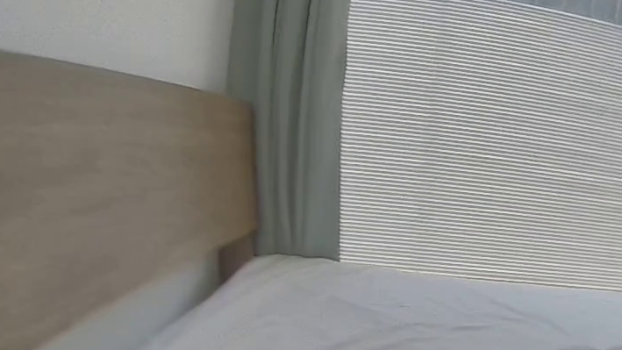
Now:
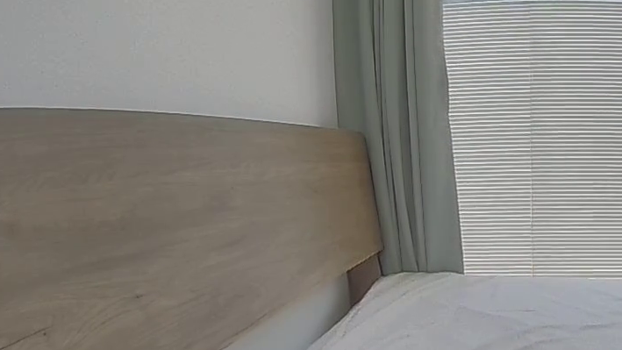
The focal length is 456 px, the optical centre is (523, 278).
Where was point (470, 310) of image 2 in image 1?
[342, 300]
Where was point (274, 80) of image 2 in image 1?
[163, 35]
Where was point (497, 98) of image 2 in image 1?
[398, 86]
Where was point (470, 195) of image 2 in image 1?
[356, 181]
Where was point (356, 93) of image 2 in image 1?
[251, 59]
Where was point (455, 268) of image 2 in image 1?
[331, 255]
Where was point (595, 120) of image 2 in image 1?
[491, 121]
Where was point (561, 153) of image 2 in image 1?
[454, 149]
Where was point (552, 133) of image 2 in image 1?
[447, 128]
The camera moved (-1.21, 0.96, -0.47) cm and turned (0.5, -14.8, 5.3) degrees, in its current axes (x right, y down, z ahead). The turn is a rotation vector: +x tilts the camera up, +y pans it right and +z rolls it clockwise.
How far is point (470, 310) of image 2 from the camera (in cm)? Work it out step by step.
In image 1: (342, 300)
Lens distortion: too large to triangulate
Depth ≈ 115.3 cm
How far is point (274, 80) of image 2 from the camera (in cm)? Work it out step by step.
In image 1: (163, 35)
Lens distortion: too large to triangulate
Depth ≈ 95.4 cm
